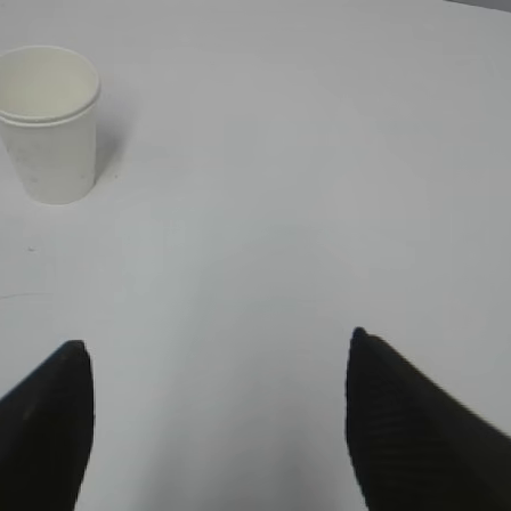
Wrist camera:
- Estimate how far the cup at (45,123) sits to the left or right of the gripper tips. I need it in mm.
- Left: 101 mm
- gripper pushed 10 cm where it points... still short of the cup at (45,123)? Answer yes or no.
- Yes
